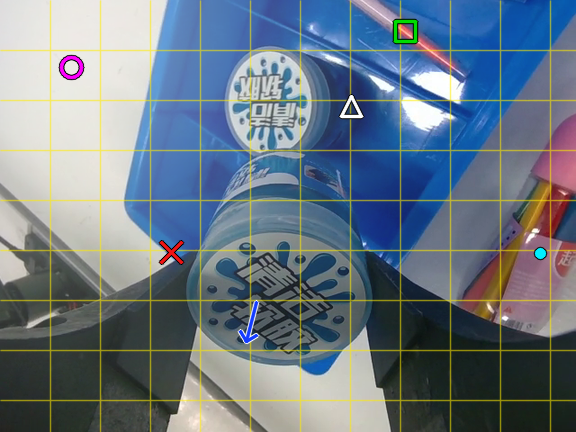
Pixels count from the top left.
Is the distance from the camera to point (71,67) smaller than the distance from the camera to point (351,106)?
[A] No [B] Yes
A
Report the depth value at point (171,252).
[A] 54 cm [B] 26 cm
B
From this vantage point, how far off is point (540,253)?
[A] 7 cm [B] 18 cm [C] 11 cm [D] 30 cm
B
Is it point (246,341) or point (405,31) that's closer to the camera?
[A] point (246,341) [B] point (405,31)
A
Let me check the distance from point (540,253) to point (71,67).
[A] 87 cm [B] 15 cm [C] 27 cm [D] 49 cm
D
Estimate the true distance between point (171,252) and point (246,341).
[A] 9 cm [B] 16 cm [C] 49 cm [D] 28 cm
B
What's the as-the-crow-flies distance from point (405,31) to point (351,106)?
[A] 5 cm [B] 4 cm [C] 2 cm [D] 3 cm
A
